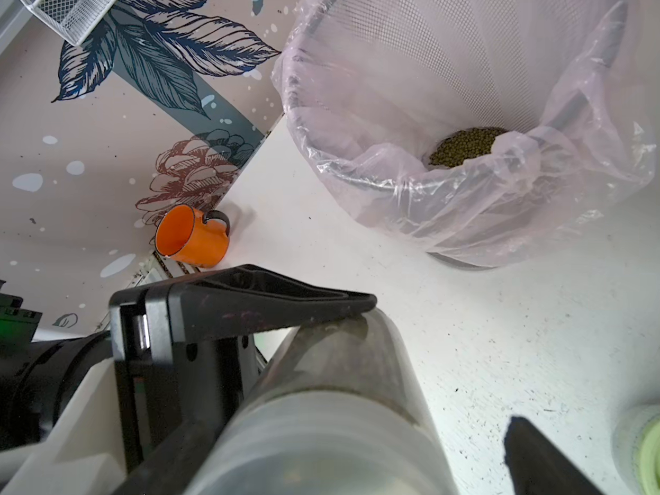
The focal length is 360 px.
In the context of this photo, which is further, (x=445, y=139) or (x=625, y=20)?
(x=445, y=139)

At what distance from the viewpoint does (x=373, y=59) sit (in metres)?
0.35

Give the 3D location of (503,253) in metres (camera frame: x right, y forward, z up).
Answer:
(0.142, 0.283, -0.004)

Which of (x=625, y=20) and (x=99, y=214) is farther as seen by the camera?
(x=99, y=214)

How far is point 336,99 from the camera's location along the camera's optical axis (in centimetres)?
32.0

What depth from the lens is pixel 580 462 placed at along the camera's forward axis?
0.34m

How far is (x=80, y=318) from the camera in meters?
0.73

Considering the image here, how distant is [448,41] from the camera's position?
358 millimetres

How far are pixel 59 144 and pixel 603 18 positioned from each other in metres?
0.67

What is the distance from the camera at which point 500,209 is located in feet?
0.81

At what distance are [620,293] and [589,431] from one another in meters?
0.14

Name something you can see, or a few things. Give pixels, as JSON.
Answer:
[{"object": "jar", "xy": [326, 369]}]

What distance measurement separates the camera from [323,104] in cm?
30.3

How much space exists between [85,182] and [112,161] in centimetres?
5.2

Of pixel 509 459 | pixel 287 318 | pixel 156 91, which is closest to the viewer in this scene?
pixel 509 459

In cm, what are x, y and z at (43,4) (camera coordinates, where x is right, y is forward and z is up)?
(-33.2, 42.7, 26.5)

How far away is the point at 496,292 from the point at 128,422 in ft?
1.31

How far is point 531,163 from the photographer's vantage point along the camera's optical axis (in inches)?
7.44
